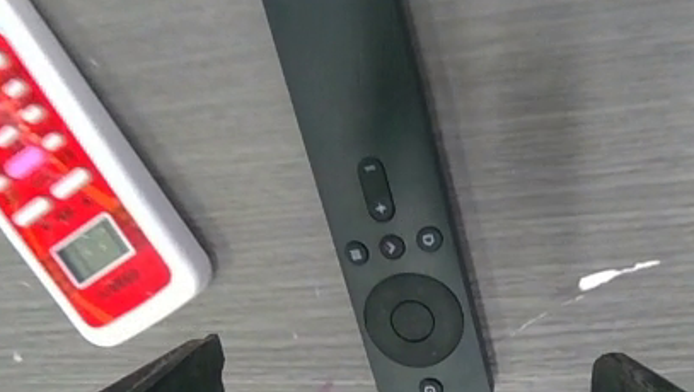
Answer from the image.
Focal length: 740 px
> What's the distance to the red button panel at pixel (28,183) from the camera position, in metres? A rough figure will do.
It's 0.25 m away.
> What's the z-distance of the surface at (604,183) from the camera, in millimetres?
About 217 mm.
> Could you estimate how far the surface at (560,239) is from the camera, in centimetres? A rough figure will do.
About 23 cm from the camera.
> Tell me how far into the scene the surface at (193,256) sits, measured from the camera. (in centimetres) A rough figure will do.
Estimated at 25 cm.
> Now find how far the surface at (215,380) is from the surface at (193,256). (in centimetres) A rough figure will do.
~11 cm
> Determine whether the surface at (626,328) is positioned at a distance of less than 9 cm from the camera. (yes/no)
No
